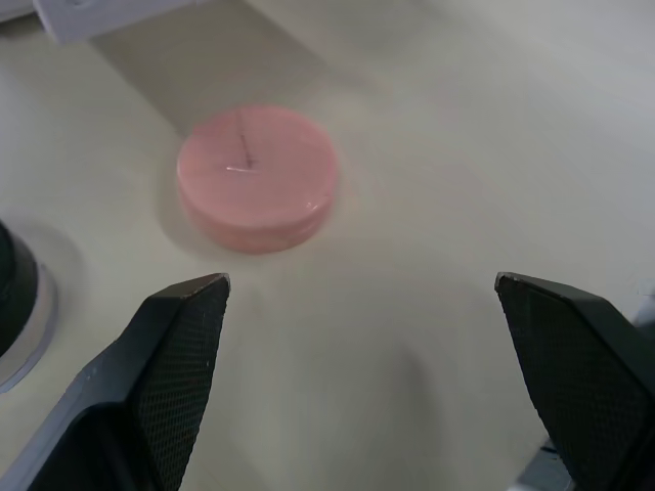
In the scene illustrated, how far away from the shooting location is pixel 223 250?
0.419ft

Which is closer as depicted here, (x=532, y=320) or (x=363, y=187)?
(x=532, y=320)

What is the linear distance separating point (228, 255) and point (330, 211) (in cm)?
3.8

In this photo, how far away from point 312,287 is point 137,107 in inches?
3.82

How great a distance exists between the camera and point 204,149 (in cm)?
13.7

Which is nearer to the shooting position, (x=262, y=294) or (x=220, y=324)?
(x=220, y=324)

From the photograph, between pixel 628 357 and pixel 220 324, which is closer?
pixel 628 357

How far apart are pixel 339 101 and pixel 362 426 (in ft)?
0.412

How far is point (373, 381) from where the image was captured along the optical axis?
0.372ft

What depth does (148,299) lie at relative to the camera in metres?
0.074

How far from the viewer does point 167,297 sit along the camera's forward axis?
0.245 ft

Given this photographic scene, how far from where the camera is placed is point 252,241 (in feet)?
0.420

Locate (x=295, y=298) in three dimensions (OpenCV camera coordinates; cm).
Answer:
(-1.0, 1.6, 12.3)

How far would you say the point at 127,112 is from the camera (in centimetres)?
15.0

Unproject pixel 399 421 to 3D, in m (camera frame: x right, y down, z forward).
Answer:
(0.019, 0.048, 0.108)

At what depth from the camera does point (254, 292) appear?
122 mm

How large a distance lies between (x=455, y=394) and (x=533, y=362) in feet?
0.118

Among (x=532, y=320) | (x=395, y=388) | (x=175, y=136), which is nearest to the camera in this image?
(x=532, y=320)

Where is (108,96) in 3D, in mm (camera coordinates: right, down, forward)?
(-84, -57, 153)

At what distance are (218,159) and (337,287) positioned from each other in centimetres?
5.9

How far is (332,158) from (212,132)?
0.139 ft

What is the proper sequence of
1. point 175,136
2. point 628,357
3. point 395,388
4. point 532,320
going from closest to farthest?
point 628,357 → point 532,320 → point 395,388 → point 175,136

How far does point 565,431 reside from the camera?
0.229ft
